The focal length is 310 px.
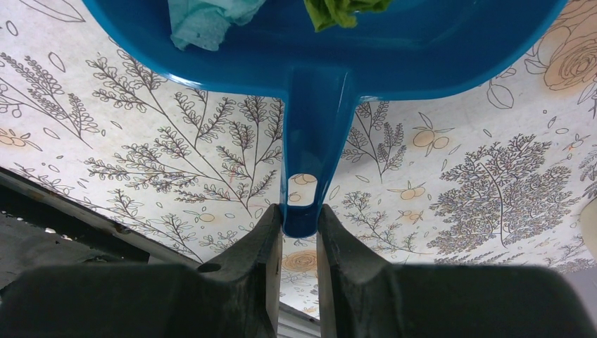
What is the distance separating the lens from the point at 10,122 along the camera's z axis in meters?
0.119

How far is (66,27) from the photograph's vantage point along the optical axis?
0.095 meters

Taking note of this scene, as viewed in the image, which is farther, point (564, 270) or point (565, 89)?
point (564, 270)

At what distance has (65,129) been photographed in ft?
0.408

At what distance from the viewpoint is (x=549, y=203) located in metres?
0.216

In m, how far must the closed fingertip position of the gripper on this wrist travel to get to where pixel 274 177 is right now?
0.024

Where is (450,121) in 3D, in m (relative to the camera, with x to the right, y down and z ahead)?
(0.070, -0.024, 0.143)

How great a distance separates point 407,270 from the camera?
33mm

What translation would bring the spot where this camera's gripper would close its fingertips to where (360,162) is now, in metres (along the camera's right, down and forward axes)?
(0.031, -0.024, 0.010)

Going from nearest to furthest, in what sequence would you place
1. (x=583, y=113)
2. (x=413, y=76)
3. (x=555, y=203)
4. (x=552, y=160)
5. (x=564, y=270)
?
1. (x=413, y=76)
2. (x=583, y=113)
3. (x=552, y=160)
4. (x=555, y=203)
5. (x=564, y=270)

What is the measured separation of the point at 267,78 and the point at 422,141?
0.097 meters

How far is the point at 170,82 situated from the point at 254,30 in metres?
0.039

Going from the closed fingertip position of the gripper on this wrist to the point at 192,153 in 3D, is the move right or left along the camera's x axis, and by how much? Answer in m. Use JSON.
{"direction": "left", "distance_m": 0.050}

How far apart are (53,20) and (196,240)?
144mm

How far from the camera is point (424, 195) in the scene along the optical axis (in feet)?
0.625

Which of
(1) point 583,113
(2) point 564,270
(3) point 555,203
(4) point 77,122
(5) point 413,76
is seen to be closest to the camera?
(5) point 413,76

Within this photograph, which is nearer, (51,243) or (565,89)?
(565,89)

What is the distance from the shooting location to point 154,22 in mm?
81

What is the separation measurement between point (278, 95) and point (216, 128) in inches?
2.15

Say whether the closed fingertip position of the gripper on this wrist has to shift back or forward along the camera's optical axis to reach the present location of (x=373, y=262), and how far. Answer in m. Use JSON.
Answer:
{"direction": "back", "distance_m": 0.071}

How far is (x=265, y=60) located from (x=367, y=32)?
37 mm

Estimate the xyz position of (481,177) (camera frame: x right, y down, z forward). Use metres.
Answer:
(0.108, 0.003, 0.182)

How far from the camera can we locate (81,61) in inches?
4.07

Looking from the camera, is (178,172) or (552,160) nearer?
(178,172)

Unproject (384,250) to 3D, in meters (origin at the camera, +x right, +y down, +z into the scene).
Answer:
(0.067, 0.063, 0.246)

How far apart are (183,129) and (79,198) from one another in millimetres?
78

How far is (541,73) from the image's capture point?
12.7 centimetres
